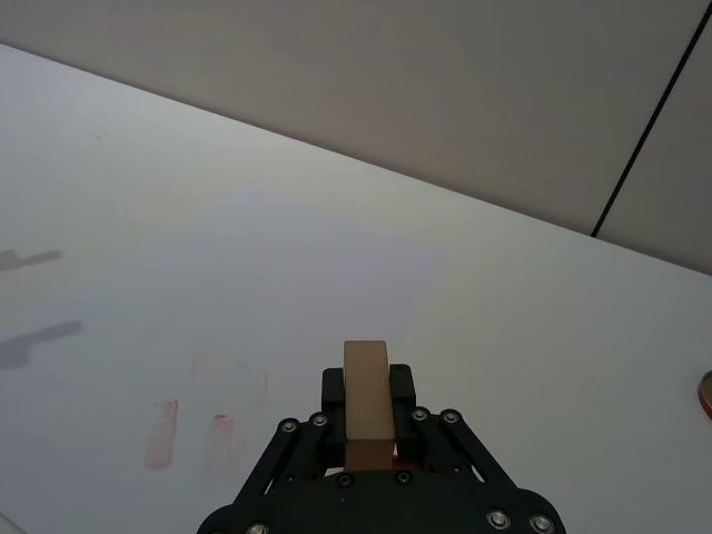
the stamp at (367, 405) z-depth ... 15.9 cm
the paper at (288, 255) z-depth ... 35.2 cm
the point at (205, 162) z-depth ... 45.2 cm
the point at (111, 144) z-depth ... 46.2 cm
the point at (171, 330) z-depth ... 27.8 cm
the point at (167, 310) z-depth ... 29.0 cm
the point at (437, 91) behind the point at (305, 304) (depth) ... 10.7 cm
